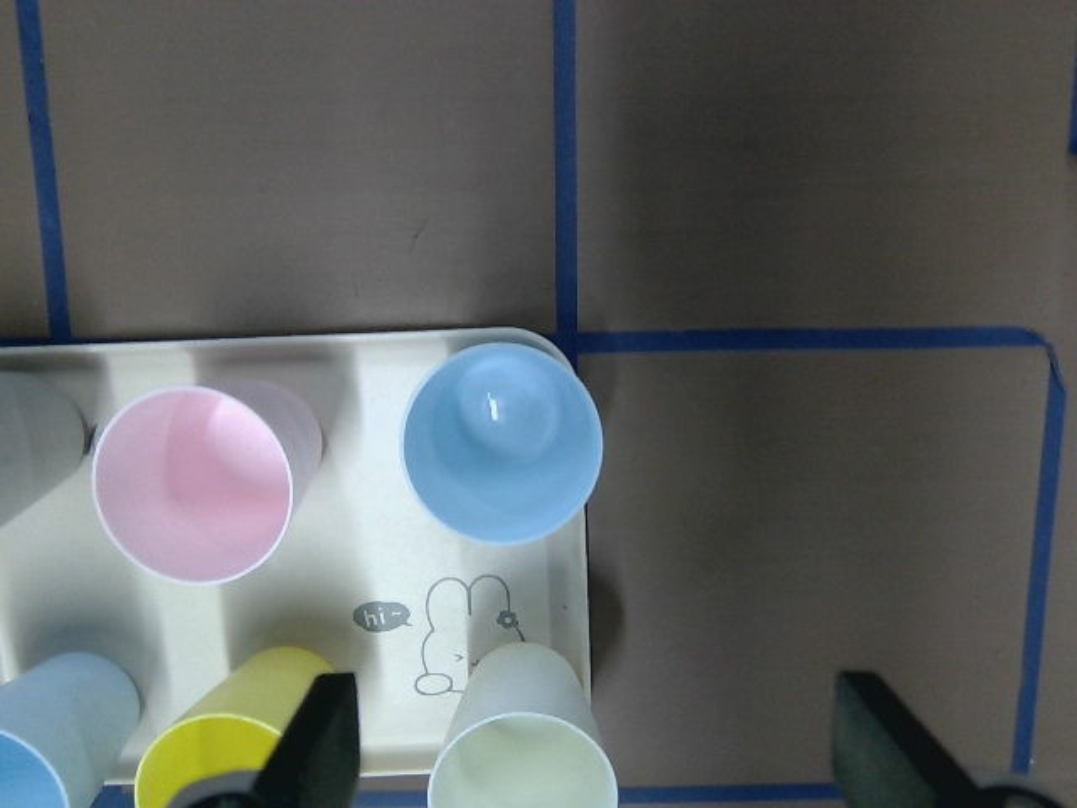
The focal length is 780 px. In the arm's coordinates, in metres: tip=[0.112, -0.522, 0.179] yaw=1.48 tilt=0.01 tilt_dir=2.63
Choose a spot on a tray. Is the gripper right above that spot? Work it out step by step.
Tray: at (376, 588)
Spot straight below the gripper: (575, 518)
Offset right in the picture ≈ -0.097 m
Offset up in the picture ≈ -0.054 m
Picture right, in the arm's axes = (cos(yaw), sin(yaw)) = (cos(1.48), sin(1.48)) = (0.091, 0.996)
Picture up, in the arm's axes = (-sin(yaw), cos(yaw)) = (-0.996, 0.091)
Move = offset right × picture right + offset up × picture up = -0.097 × (0.091, 0.996) + (-0.054) × (-0.996, 0.091) = (0.045, -0.102) m
Target = tip + move = (0.112, -0.522) + (0.045, -0.102) = (0.157, -0.624) m
Distance to move = √(0.045² + (-0.102)²) = 0.111 m
Lined up (within 0.02 m)? 0.111 ≥ 0.02, so no
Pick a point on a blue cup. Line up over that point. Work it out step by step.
Blue cup: at (502, 428)
Spot straight below the gripper: (575, 518)
Offset right in the picture ≈ -0.033 m
Offset up in the picture ≈ 0.026 m
Picture right, in the arm's axes = (cos(yaw), sin(yaw)) = (cos(1.48), sin(1.48)) = (0.091, 0.996)
Picture up, in the arm's axes = (-sin(yaw), cos(yaw)) = (-0.996, 0.091)
Move = offset right × picture right + offset up × picture up = -0.033 × (0.091, 0.996) + 0.026 × (-0.996, 0.091) = (-0.029, -0.031) m
Target = tip + move = (0.112, -0.522) + (-0.029, -0.031) = (0.083, -0.553) m
Distance to move = √((-0.029)² + (-0.031)²) = 0.042 m
Lined up to begin with (within 0.02 m)? 0.042 ≥ 0.02, so no
